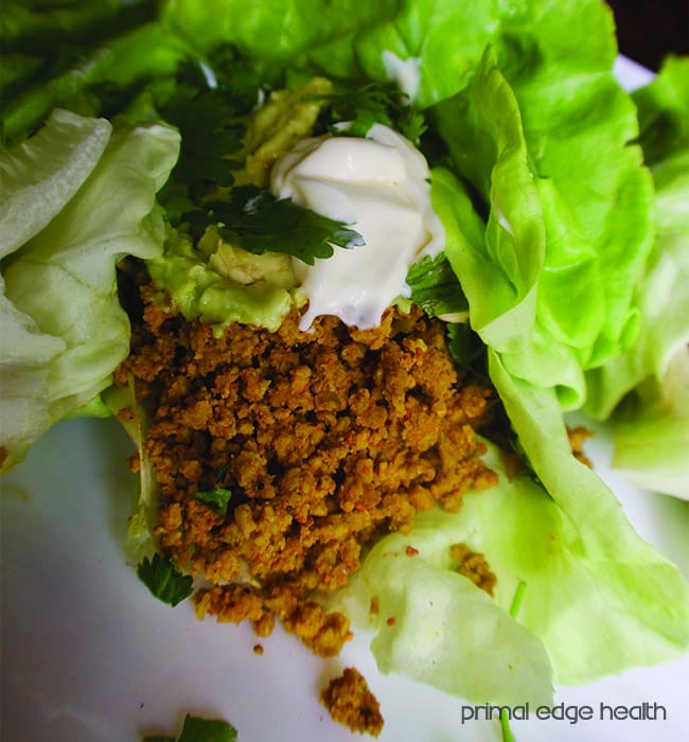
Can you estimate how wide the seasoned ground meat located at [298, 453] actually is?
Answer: In reality, the seasoned ground meat located at [298, 453] is 2.9 inches wide.
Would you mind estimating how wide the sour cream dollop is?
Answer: The real width of the sour cream dollop is roughly 1.3 inches.
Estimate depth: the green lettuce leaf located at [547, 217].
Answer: The range from the camera to the green lettuce leaf located at [547, 217] is 9.7 inches.
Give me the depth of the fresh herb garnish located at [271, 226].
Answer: From where the picture was taken, the fresh herb garnish located at [271, 226] is about 9.4 inches away.
